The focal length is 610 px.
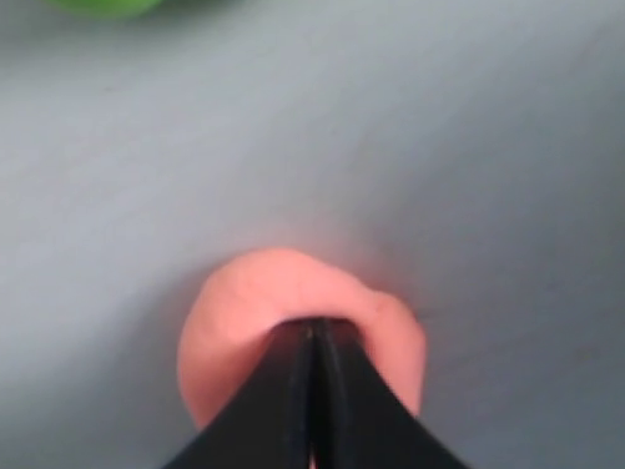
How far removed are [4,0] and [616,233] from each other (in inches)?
4.82

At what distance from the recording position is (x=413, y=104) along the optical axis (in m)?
0.113

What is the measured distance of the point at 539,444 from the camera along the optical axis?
142 millimetres

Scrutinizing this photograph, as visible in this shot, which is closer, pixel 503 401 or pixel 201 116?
pixel 201 116

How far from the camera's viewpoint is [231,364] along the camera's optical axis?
0.112 m

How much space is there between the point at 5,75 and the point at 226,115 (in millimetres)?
41

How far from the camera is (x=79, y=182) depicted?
12.1 centimetres

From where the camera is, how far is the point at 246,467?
7.0 cm

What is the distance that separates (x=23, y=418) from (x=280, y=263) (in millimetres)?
74

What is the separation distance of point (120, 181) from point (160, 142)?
0.012 m

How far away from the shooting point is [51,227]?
0.410 ft

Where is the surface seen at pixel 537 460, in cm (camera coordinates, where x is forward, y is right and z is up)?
(14.4, 5.1, -5.1)

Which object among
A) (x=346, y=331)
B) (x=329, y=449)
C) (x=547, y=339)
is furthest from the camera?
(x=547, y=339)

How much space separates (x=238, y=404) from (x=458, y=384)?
0.222 ft

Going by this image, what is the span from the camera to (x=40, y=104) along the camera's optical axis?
0.378 ft

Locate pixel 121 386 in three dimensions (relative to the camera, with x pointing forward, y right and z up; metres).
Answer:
(0.139, -0.042, -0.033)

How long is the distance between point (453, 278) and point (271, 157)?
0.147 feet

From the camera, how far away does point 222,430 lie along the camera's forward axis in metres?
0.078

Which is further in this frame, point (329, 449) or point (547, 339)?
point (547, 339)

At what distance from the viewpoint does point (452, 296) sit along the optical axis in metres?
0.128

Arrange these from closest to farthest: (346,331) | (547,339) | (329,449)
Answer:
(329,449) < (346,331) < (547,339)

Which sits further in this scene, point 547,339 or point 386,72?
point 547,339

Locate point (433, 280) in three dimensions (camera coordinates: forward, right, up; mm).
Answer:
(127, 25, -9)
